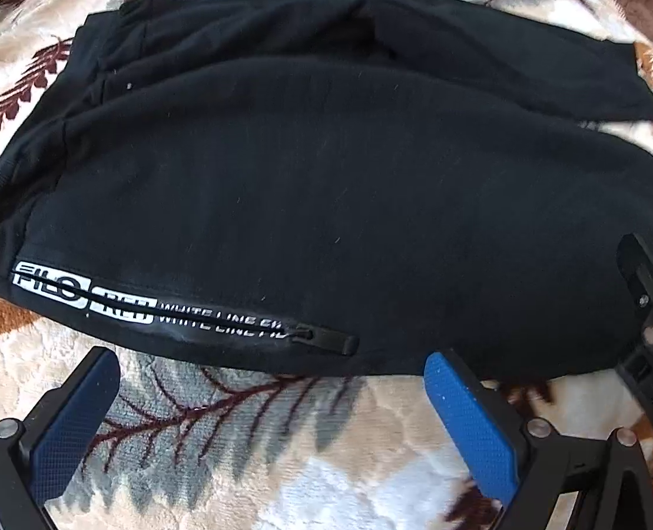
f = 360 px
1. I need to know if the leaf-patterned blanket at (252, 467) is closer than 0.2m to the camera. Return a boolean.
True
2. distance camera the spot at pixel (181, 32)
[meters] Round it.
The range from the camera to the spot at pixel (181, 32) is 0.21m.
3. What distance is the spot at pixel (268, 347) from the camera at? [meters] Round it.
The camera sees the spot at pixel (268, 347) at a depth of 0.13m.
